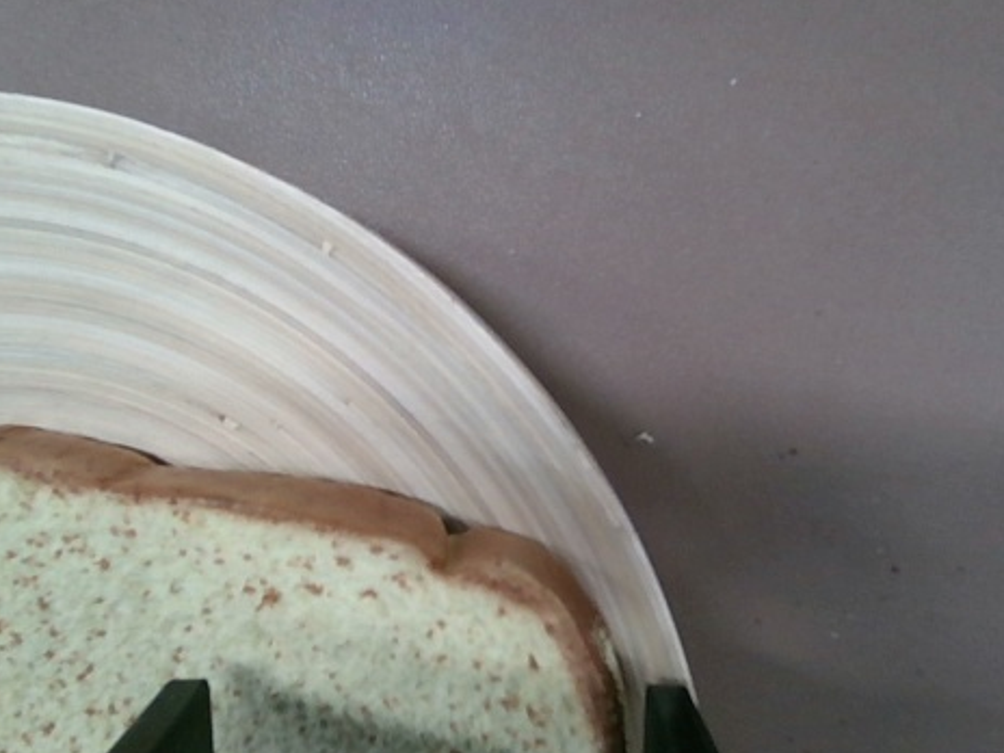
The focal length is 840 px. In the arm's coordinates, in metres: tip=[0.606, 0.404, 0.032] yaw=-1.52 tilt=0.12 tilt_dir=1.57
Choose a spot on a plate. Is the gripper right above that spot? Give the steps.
Plate: at (20, 260)
Spot straight below the gripper: (435, 710)
Offset right in the picture ≈ -0.080 m
Offset up in the picture ≈ 0.089 m
Picture right, in the arm's axes = (cos(yaw), sin(yaw)) = (cos(-1.52), sin(-1.52)) = (0.051, -0.999)
Picture up, in the arm's axes = (-sin(yaw), cos(yaw)) = (0.999, 0.051)
Move = offset right · picture right + offset up · picture up = -0.080 · (0.051, -0.999) + 0.089 · (0.999, 0.051) = (0.085, 0.084) m
Goal = tip + move = (0.606, 0.404) + (0.085, 0.084) = (0.691, 0.488) m
Distance to move = √(0.085² + 0.084²) = 0.120 m
Lined up (within 0.02 m)? 0.120 ≥ 0.02, so no
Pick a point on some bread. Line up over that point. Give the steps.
Bread: at (410, 671)
Spot straight below the gripper: (435, 710)
Offset right in the picture ≈ -0.002 m
Offset up in the picture ≈ 0.013 m
Picture right, in the arm's axes = (cos(yaw), sin(yaw)) = (cos(-1.52), sin(-1.52)) = (0.051, -0.999)
Picture up, in the arm's axes = (-sin(yaw), cos(yaw)) = (0.999, 0.051)
Move = offset right · picture right + offset up · picture up = -0.002 · (0.051, -0.999) + 0.013 · (0.999, 0.051) = (0.013, 0.003) m
Goal = tip + move = (0.606, 0.404) + (0.013, 0.003) = (0.619, 0.407) m
Distance to move = √(0.013² + 0.003²) = 0.013 m
Lined up already (within 0.02 m)? 0.013 < 0.02, so yes
